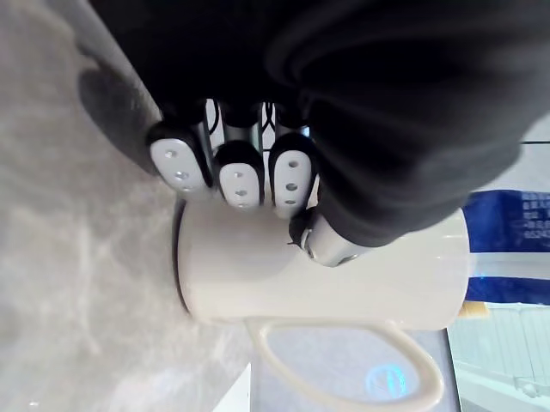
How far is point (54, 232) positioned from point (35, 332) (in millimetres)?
25

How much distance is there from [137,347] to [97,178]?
67mm

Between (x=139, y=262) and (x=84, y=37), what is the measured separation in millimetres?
78

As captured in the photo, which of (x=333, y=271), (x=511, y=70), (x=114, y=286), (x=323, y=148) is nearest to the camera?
(x=511, y=70)

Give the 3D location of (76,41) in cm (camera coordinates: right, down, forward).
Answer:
(-5.9, -5.0, 7.5)

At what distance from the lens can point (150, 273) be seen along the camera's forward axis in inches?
4.46

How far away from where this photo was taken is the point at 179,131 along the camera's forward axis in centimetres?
8.1

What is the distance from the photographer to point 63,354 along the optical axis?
72 millimetres

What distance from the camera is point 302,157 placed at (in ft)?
0.265

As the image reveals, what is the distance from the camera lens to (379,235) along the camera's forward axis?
0.078 meters

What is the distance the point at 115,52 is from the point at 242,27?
0.063 m

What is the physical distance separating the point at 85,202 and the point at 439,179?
0.097 m

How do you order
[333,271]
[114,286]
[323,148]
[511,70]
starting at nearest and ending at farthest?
[511,70]
[323,148]
[114,286]
[333,271]

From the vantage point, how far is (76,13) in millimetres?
74

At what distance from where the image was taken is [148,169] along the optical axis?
0.363 feet

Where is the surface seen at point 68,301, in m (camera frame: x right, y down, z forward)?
(-0.060, 0.024, 0.074)

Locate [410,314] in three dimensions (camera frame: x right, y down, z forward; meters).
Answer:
(0.065, 0.051, 0.133)

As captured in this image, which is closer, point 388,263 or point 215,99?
point 215,99

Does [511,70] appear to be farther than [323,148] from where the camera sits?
No

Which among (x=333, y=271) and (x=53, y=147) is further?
(x=333, y=271)

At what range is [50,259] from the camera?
2.72 inches

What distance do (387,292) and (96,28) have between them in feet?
0.510

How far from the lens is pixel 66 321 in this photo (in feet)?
0.241
